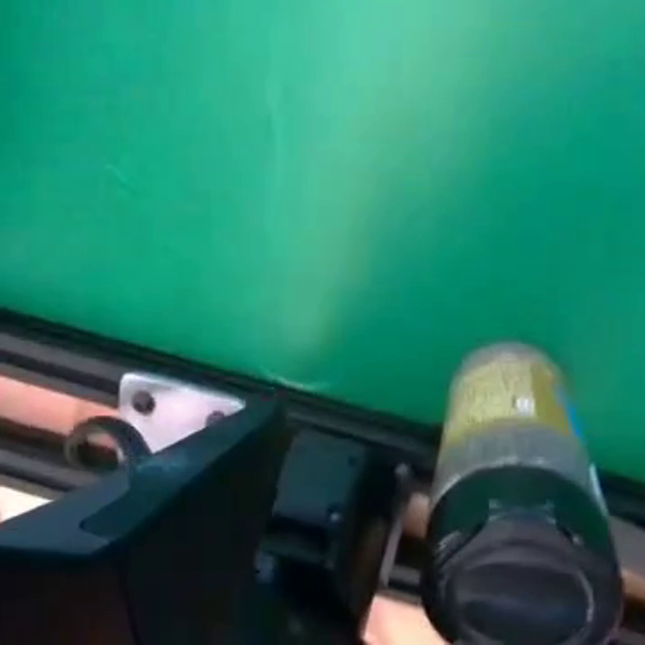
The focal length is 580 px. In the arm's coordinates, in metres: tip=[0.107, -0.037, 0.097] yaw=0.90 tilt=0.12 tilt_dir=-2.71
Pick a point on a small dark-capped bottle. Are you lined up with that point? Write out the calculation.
Small dark-capped bottle: at (518, 475)
Where the gripper would land: (469, 294)
Gap right in the image ≈ 0.014 m
Gap up in the image ≈ -0.021 m
Image right, in the arm's axes = (cos(yaw), sin(yaw)) = (cos(0.90), sin(0.90)) = (0.622, 0.783)
Image up, in the arm's axes = (-sin(yaw), cos(yaw)) = (-0.783, 0.622)
Move = gap right · image right + gap up · image up = 0.014 · (0.622, 0.783) + (-0.021) · (-0.783, 0.622) = (0.025, -0.002) m
Target = tip + move = (0.107, -0.037) + (0.025, -0.002) = (0.132, -0.039) m
Length of the move = √(0.025² + (-0.002)²) = 0.025 m
Lined up (within 0.02 m)? 0.025 ≥ 0.02, so no
